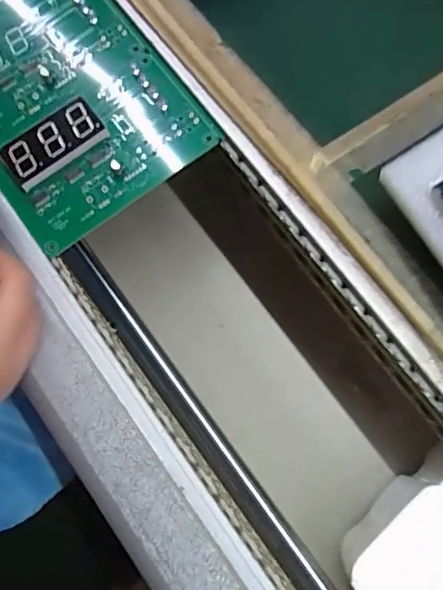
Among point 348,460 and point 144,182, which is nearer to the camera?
point 144,182

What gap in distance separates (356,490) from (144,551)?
0.573ft

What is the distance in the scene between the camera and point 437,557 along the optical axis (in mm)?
303

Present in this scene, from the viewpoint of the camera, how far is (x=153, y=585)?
24.7 cm

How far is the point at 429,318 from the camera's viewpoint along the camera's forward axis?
0.896ft

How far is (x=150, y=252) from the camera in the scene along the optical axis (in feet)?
1.312

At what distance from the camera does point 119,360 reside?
0.920 feet

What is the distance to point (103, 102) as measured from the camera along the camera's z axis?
0.317 m

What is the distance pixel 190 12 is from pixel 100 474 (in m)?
0.269

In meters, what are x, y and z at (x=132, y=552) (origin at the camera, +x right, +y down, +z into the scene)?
(-0.044, 0.126, 0.251)

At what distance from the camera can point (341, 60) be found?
373 millimetres

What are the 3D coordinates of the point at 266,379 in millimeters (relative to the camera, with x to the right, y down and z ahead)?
(33, 63, 388)

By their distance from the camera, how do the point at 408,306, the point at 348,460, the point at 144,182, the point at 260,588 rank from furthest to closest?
the point at 348,460 → the point at 144,182 → the point at 408,306 → the point at 260,588

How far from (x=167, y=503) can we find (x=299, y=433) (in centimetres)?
15.0

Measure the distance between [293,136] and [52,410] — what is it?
19.8 centimetres

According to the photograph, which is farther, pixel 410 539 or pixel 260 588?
pixel 410 539

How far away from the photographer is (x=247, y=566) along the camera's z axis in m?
0.253

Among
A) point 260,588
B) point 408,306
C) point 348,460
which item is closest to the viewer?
point 260,588

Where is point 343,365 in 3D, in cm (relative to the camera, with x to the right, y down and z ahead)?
(8.9, 5.2, 38.6)

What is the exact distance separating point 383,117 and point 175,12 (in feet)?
0.458

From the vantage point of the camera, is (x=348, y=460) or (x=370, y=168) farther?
(x=348, y=460)

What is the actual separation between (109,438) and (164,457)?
30 mm

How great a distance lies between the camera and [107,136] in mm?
310
